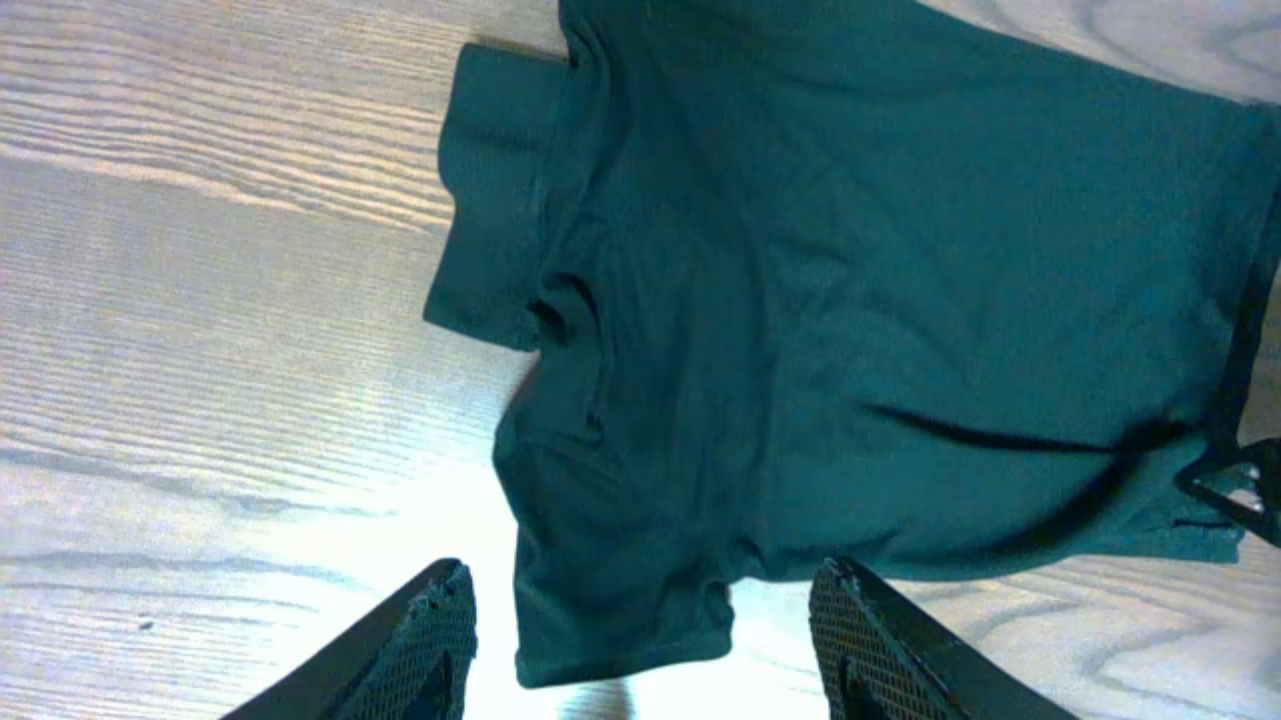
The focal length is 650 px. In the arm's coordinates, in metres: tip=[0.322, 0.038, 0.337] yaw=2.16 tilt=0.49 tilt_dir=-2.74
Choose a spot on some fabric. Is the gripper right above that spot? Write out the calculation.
Fabric: pixel (869, 243)
Where the gripper would land: (592, 423)
Gap right in the image ≈ 0.193 m
Gap up in the image ≈ 0.126 m
Image right, in the arm's axes = (cos(yaw), sin(yaw)) = (cos(2.16), sin(2.16)) = (-0.556, 0.831)
Image up, in the arm's axes = (-sin(yaw), cos(yaw)) = (-0.831, -0.556)
Move = gap right · image right + gap up · image up = 0.193 · (-0.556, 0.831) + 0.126 · (-0.831, -0.556) = (-0.212, 0.090) m
Goal = tip + move = (0.322, 0.038) + (-0.212, 0.090) = (0.110, 0.128) m
Length of the move = √((-0.212)² + 0.090²) = 0.230 m
Lined up (within 0.02 m)? 0.230 ≥ 0.02, so no
